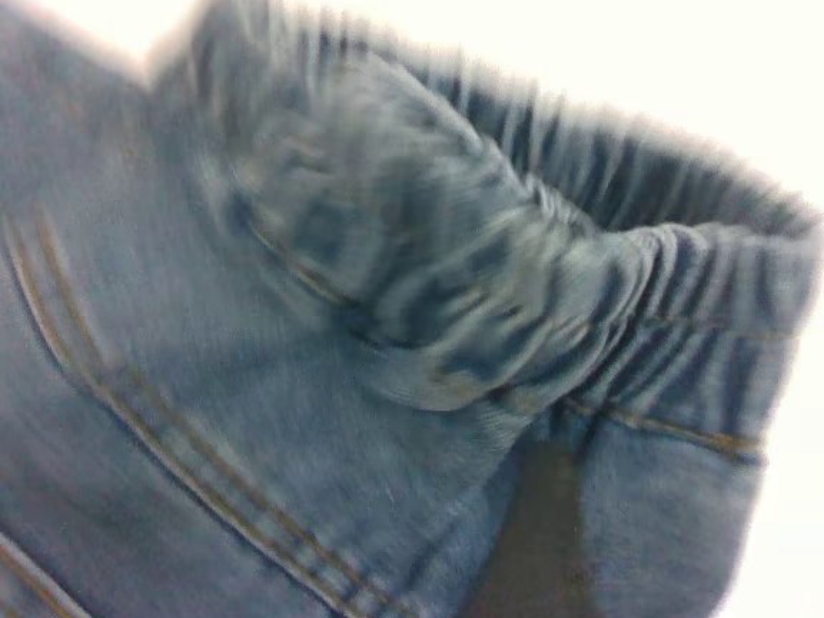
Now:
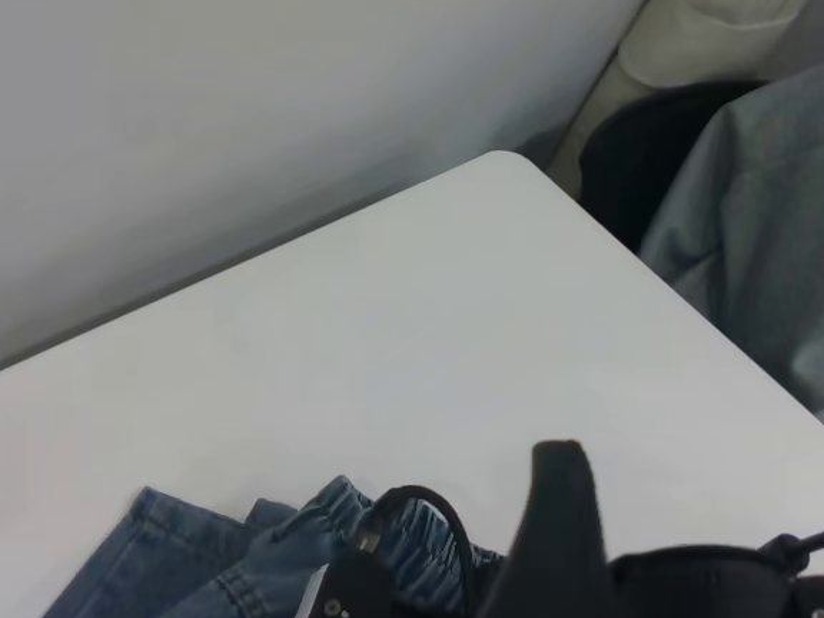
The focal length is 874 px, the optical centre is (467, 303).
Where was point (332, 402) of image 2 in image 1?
out of view
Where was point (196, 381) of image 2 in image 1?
out of view
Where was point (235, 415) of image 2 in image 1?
out of view
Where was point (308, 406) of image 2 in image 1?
out of view
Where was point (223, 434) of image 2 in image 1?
out of view
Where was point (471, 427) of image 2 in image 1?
out of view
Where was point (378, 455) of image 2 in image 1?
out of view
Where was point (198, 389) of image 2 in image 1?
out of view
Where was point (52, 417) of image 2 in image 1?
out of view
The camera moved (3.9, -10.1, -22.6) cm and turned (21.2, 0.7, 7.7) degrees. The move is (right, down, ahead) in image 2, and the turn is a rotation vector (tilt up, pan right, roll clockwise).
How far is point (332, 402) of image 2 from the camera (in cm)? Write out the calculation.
Same point in image 1: out of view, so can't triangulate
Estimated depth ≈ 51.6 cm
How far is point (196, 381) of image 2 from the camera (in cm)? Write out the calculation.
Same point in image 1: out of view, so can't triangulate
Estimated depth ≈ 49.6 cm
